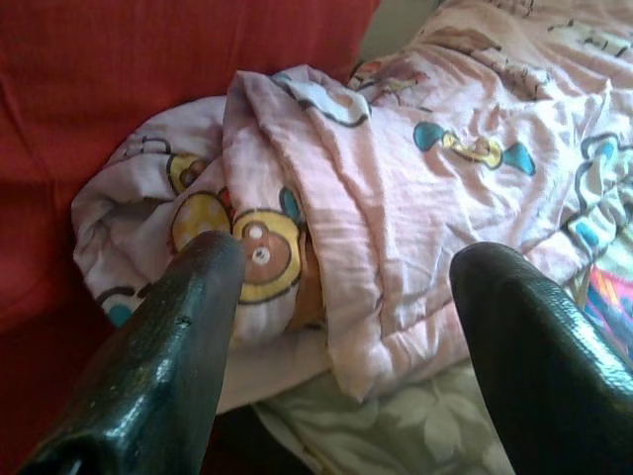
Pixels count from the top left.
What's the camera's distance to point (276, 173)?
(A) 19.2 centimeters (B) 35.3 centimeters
(B)
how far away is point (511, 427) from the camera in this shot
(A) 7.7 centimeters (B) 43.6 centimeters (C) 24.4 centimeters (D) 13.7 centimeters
(A)
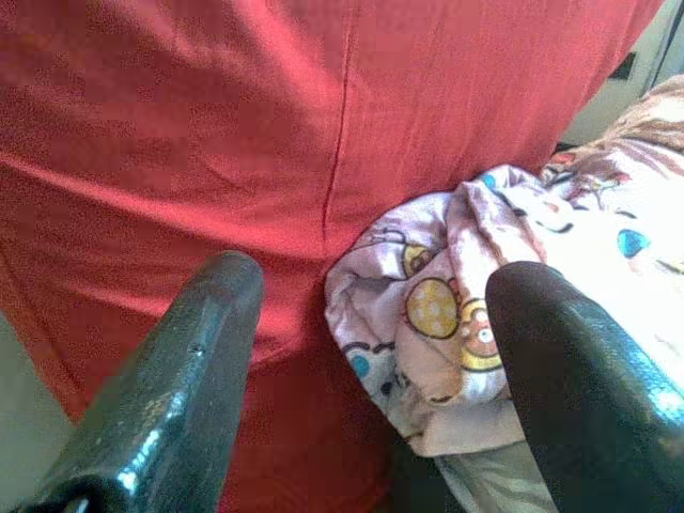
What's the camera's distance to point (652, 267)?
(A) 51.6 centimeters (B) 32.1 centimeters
(A)
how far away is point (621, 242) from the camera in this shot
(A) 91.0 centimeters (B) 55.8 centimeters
(B)
